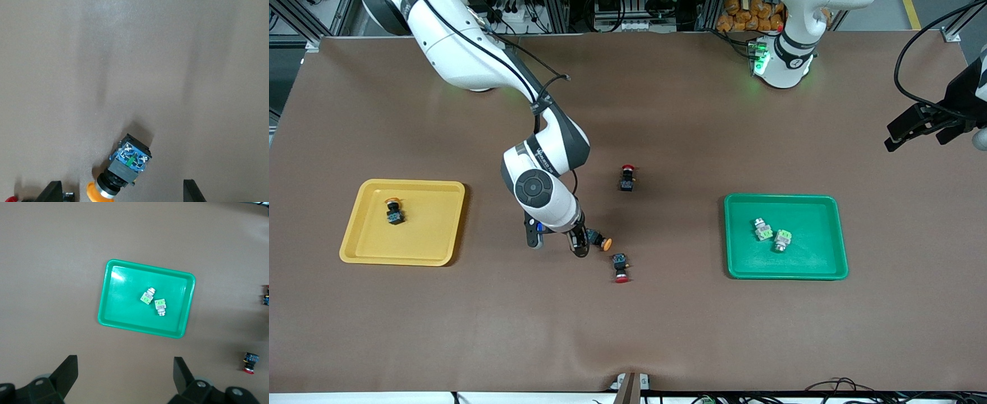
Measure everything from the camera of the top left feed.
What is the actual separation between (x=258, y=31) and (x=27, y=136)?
0.936 feet

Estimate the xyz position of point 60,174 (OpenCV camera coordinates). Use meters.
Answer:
(-0.091, 0.091, 0.250)

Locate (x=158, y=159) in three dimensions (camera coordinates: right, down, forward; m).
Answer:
(0.029, 0.072, 0.249)

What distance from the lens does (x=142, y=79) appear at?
23.1cm

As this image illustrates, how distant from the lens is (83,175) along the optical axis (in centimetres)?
25.1

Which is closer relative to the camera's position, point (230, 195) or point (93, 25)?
point (93, 25)

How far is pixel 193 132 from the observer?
0.243 meters

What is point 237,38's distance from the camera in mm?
225

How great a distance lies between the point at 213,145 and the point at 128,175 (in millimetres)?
109

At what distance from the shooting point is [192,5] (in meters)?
0.218

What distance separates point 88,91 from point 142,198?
15.2 centimetres

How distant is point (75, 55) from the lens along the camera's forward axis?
0.737 feet

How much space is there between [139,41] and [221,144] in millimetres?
155

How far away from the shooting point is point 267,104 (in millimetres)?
239

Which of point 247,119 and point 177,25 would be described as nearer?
point 177,25

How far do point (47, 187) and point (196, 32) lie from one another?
0.201 meters

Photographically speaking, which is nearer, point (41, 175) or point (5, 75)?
point (5, 75)

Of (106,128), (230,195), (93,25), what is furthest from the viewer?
(230,195)

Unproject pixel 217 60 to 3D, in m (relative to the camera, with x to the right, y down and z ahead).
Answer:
(0.092, -0.044, 0.229)

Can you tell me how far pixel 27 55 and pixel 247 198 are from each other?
320 mm

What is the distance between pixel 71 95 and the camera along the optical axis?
23.3 cm

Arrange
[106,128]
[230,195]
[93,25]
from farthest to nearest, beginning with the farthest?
[230,195], [106,128], [93,25]

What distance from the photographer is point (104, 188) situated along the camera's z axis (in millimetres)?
222
